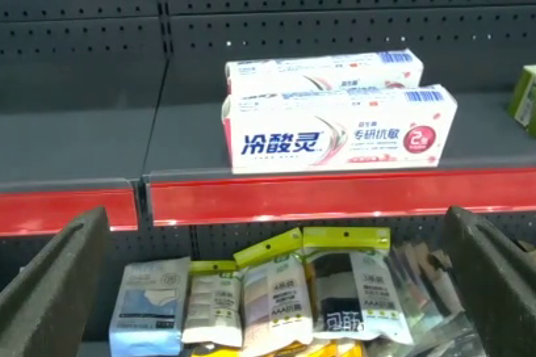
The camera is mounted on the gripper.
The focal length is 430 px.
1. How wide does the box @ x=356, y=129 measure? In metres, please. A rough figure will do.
0.06 metres wide.
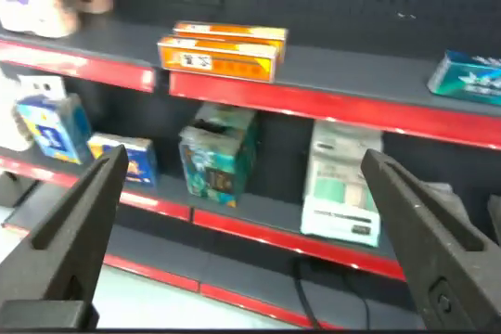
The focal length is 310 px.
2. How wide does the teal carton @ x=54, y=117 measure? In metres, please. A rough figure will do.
0.15 metres wide.
